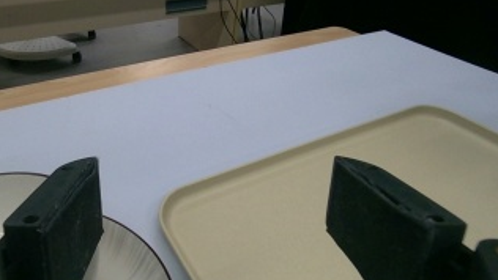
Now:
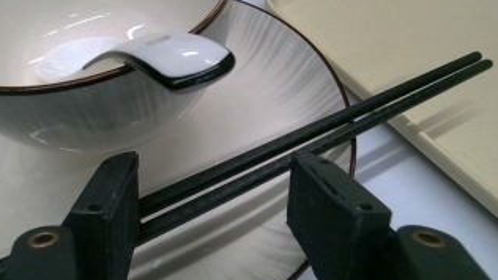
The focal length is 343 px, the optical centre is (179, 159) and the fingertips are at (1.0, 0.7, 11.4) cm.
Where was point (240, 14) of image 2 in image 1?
[127, 239]
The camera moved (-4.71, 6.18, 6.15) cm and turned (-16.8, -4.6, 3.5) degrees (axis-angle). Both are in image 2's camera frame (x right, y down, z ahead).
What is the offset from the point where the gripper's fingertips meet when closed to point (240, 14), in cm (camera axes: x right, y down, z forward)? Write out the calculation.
In image 1: (127, 239)
Lens distortion: small
Without the rotation = (127, 239) rotated by (16.8, 4.6, -3.5) degrees = (158, 139)
Shift in y = 139 − 14 = 125 px
Pixels from centre = 139 − 159 = -20 px
Depth = (focal length × move down − pixels from centre × move ahead) / shift = (343 × 6.18 − (-20) × 6.15) / 125 = (2119.74 − (-123)) / 125 = 2242.74 / 125 = 17.9 cm
Right of the camera = (x − centre x) × depth / focal length = (240 − 179) × 17.9 / 343 = 3.2 cm
Down from the camera = (y − centre y) × depth / focal length = (14 − 159) × 17.9 / 343 = -7.6 cm
Offset = (right, down, depth) − fingertips = (3.2, -7.6, 17.9) − (1.0, 0.7, 11.4) = (2.2, -8.3, 6.5) cm
Between the fingers? no
